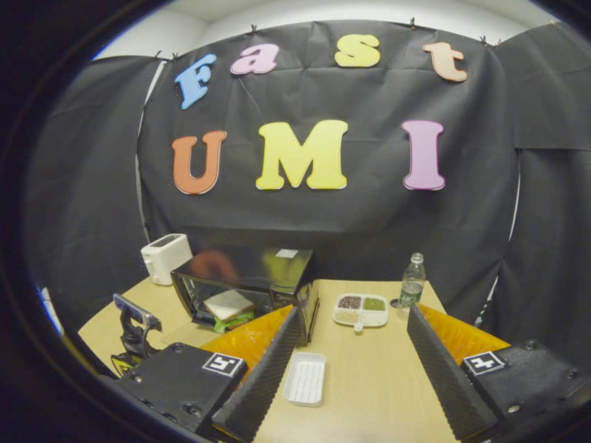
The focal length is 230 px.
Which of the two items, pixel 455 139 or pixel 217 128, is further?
pixel 217 128

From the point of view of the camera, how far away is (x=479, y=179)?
0.601 meters

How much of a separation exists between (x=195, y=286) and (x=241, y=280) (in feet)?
0.622

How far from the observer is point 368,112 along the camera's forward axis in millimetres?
682

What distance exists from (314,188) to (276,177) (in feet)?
0.493

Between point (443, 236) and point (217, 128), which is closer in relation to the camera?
point (443, 236)

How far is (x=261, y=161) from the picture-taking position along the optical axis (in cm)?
81.7

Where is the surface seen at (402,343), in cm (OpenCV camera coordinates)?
(24.2, 34.7, 41.5)

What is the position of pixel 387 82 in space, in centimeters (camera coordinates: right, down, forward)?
(31.2, -61.3, 62.9)

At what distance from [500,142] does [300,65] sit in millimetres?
905

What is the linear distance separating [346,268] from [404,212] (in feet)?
1.074

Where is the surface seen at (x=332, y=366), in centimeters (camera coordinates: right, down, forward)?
(6.0, 36.3, 38.2)

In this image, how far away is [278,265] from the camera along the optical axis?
0.536 metres

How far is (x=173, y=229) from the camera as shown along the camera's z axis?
0.993m

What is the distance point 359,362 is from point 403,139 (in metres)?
0.793

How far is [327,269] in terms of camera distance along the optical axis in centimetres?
83.5

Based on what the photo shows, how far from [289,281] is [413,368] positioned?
36.0 centimetres

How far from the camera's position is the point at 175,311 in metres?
0.594

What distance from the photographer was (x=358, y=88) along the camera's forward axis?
66.9 cm

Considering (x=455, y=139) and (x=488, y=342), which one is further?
(x=455, y=139)

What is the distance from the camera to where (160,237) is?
1046mm
